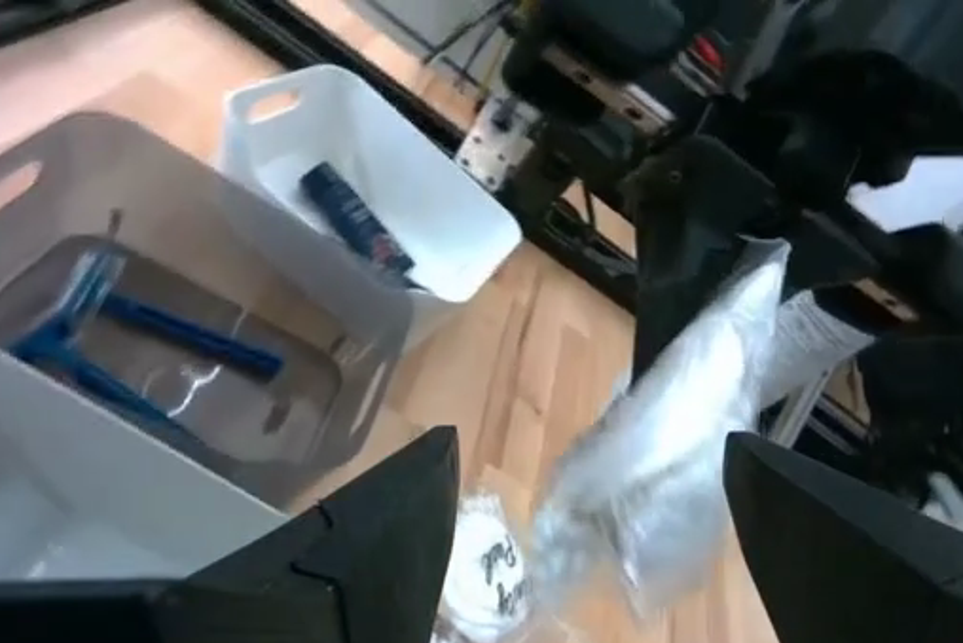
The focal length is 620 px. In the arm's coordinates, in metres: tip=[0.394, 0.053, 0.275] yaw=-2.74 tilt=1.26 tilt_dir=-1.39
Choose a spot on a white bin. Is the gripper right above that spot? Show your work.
White bin: pixel (391, 181)
Where the gripper would land: below the picture
Error right in the picture ≈ -0.024 m
Error up in the picture ≈ 0.399 m
Picture right, in the arm's axes = (cos(yaw), sin(yaw)) = (cos(-2.74), sin(-2.74)) = (-0.920, -0.391)
Picture up, in the arm's axes = (-sin(yaw), cos(yaw)) = (0.391, -0.920)
Move = error right × picture right + error up × picture up = -0.024 × (-0.920, -0.391) + 0.399 × (0.391, -0.920) = (0.178, -0.358) m
Goal = tip + move = (0.394, 0.053) + (0.178, -0.358) = (0.572, -0.305) m
Distance to move = √(0.178² + (-0.358)²) = 0.400 m
Lined up (within 0.02 m)? 0.400 ≥ 0.02, so no
